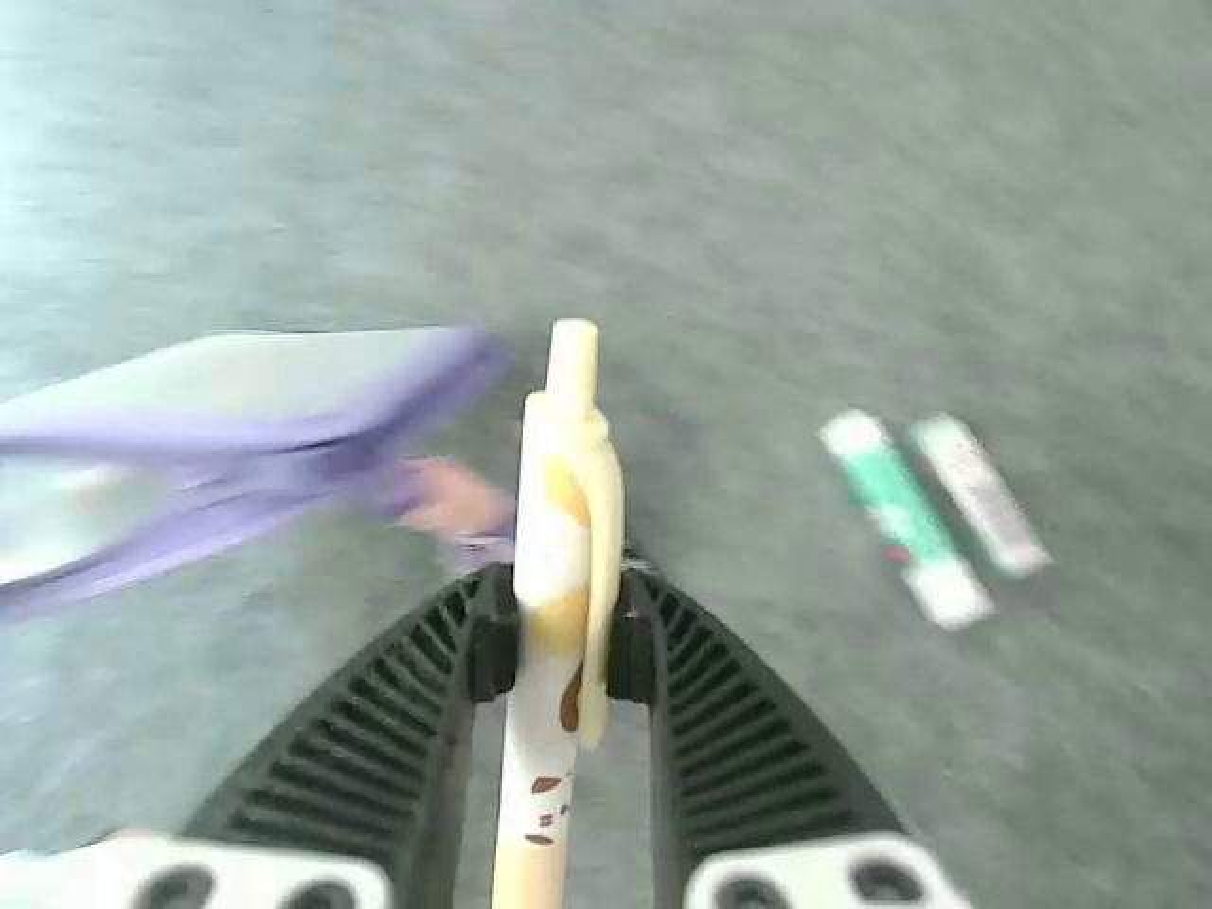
Q: Suppose a cable pulls the cream pen located at 570,481 and the green-and-white glue stick located at 940,578 toward the lens at the same speed. Does the cream pen located at 570,481 arrive first?
A: yes B: no
A: A: yes
Q: If the camera may only move in a straight line, which of the green-and-white glue stick located at 940,578 or the cream pen located at 570,481 is the shorter trip to bump?
A: the cream pen B: the green-and-white glue stick
A: A: the cream pen
Q: To guide a person at the camera from the cream pen located at 570,481 to the green-and-white glue stick located at 940,578, do I say go left or right?
A: left B: right
A: B: right
Q: When the cream pen located at 570,481 is spotted after the green-and-white glue stick located at 940,578 during a straight side-to-side glance across the photo, toward which side, right or left, is the glance moving?
A: right B: left
A: B: left
